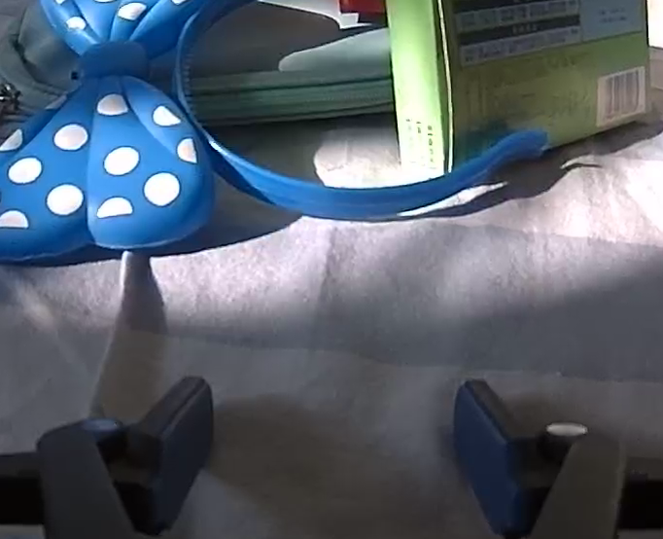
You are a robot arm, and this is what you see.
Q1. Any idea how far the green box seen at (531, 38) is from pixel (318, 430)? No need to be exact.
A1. 16 centimeters

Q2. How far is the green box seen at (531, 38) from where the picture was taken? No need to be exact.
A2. 24 centimeters

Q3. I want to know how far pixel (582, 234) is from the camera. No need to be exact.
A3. 23 centimeters

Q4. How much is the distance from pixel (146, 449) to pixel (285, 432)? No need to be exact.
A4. 5 centimeters

